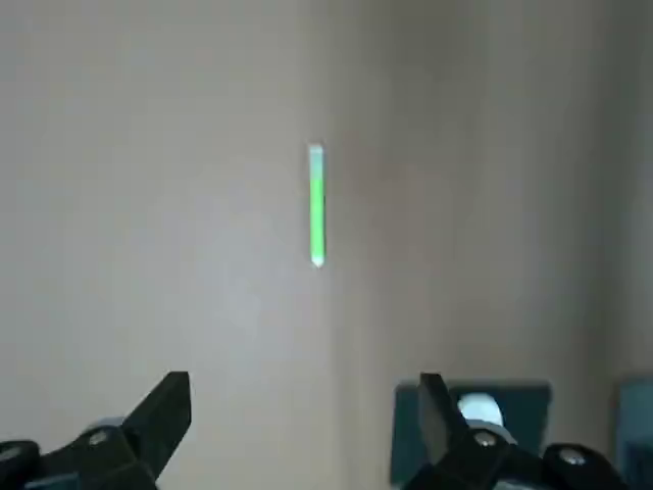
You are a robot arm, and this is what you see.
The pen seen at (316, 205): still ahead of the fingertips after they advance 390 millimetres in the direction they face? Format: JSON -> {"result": false}
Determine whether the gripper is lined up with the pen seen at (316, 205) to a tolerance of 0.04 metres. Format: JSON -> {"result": false}
